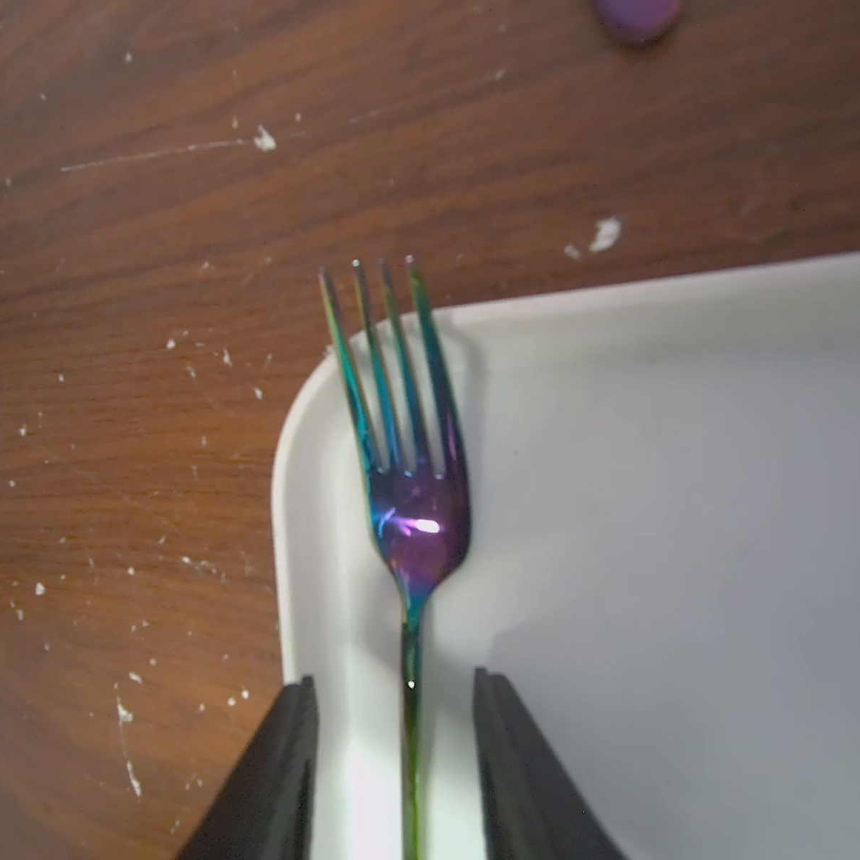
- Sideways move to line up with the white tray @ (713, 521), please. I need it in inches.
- The lateral move that lines the hand up with the white tray @ (713, 521) is 2.2 inches right.
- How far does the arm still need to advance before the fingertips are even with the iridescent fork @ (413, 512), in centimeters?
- Along the tool axis, the iridescent fork @ (413, 512) sits beyond the tool tip by 1.5 centimeters.
